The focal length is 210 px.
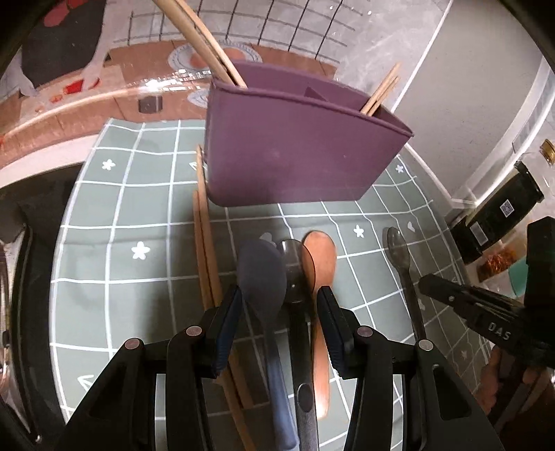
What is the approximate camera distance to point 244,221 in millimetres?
177

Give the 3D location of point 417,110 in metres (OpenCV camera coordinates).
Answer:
(0.238, -0.213, 0.261)

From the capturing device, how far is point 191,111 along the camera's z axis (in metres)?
0.227

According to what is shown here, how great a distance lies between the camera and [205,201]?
0.553 ft

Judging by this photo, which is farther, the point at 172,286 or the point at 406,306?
the point at 406,306

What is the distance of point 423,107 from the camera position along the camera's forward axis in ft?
0.814

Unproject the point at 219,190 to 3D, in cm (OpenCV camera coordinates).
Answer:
(-4.7, -3.6, 16.5)

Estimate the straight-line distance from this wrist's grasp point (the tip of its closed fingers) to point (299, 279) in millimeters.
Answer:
26

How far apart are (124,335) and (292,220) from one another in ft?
0.541

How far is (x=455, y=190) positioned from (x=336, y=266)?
0.238 m

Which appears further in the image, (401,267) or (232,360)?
(401,267)

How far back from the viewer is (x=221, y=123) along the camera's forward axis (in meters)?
0.116

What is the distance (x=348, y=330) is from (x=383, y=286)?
0.125 m

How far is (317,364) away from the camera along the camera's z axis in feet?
0.400

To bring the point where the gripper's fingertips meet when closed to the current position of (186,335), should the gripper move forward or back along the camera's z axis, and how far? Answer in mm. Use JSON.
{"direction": "back", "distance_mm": 59}

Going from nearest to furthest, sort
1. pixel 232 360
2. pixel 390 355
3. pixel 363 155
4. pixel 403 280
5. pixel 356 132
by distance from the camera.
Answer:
pixel 390 355 → pixel 232 360 → pixel 356 132 → pixel 363 155 → pixel 403 280

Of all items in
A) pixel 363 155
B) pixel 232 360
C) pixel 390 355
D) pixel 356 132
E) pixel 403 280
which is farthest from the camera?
pixel 403 280

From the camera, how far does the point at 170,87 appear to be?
0.191 metres

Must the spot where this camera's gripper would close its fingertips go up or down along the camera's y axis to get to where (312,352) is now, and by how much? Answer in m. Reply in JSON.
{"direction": "down", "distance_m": 0.044}

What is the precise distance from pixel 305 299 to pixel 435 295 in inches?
4.90

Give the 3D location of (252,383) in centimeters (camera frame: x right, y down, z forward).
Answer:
(-1.6, 9.3, 11.0)

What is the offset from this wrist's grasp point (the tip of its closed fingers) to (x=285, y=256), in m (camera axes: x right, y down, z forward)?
(0.005, -0.018, 0.026)

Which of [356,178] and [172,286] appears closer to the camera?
[172,286]

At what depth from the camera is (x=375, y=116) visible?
0.649 ft

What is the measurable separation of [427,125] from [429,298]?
0.270 metres

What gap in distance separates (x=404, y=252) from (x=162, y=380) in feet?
0.853

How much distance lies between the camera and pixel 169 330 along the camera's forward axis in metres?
0.114
